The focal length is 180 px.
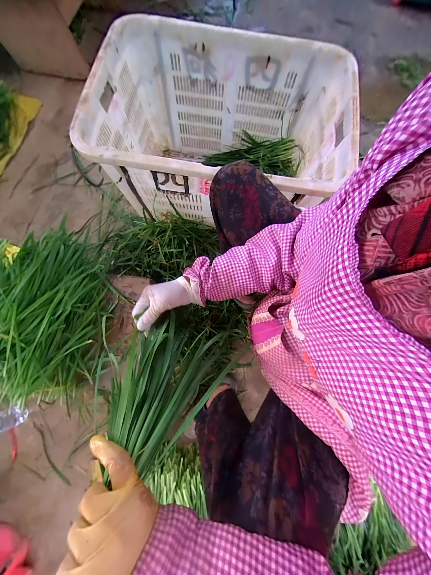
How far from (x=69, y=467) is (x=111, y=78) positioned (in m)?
1.154

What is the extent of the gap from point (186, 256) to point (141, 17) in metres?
0.597

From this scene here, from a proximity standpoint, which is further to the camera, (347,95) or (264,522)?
(347,95)

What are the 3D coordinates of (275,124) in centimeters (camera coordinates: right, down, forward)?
(23.7, -64.3, 71.7)

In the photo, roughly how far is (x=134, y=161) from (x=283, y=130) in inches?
25.35

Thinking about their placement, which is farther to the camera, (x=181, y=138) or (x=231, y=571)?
(x=181, y=138)

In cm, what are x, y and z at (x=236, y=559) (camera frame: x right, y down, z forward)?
(2.1, 27.1, 18.2)

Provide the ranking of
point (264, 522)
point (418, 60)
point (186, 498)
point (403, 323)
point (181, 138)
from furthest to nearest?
point (418, 60)
point (181, 138)
point (186, 498)
point (264, 522)
point (403, 323)

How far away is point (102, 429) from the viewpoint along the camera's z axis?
0.599 meters

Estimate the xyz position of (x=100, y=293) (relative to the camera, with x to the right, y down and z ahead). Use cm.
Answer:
(-31.0, 1.6, 49.0)

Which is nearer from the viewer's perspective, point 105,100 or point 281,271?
point 281,271

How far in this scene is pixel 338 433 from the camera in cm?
27.9

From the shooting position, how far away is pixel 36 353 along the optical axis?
1.276ft

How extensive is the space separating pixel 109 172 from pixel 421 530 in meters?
0.745

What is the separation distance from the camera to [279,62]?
55.7cm

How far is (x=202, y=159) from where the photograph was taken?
2.739ft

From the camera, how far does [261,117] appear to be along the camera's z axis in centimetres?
71.3

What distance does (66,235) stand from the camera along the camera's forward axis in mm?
490

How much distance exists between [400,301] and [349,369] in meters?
0.089

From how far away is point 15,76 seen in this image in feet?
2.874

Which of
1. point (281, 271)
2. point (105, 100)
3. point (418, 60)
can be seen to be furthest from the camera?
point (418, 60)

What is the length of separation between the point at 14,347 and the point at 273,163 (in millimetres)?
964

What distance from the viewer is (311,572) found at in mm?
181
